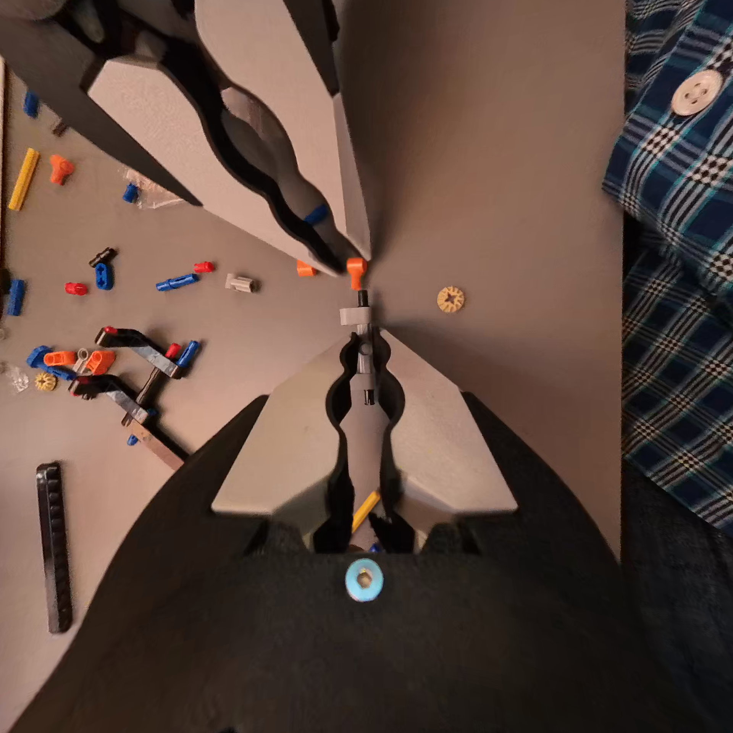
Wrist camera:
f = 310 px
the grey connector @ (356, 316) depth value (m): 0.15
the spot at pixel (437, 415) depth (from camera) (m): 0.09
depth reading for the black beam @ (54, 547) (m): 0.19
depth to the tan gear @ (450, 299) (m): 0.15
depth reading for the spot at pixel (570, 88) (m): 0.14
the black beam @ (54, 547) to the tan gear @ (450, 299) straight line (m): 0.27
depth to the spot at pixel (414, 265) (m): 0.16
